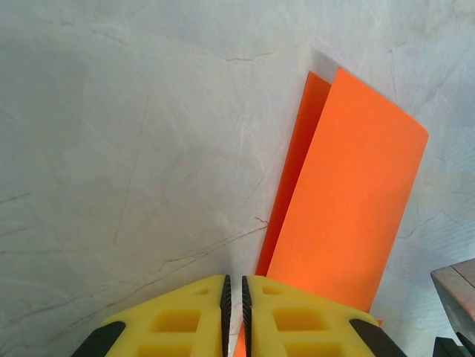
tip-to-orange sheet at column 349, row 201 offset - Right: 0.04 meters, then up: 0.01 meters, then forward: 0.03 meters.
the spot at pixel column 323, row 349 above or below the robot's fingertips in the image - Below.
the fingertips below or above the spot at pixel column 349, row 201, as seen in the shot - Below.
